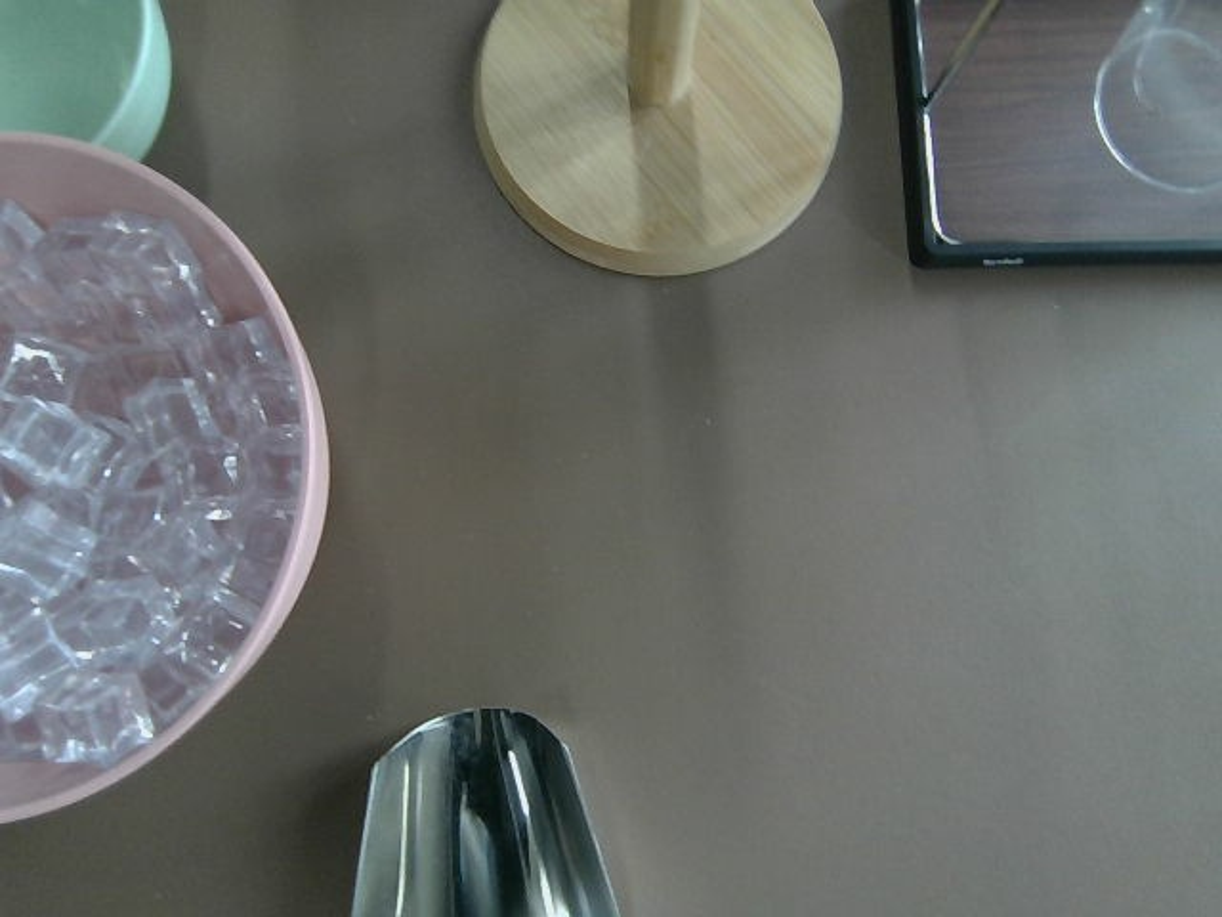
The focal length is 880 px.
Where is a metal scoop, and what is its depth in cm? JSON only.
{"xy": [478, 826], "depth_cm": 31.2}
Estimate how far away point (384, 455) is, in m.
0.352
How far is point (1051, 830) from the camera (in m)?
0.332
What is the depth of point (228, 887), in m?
0.328
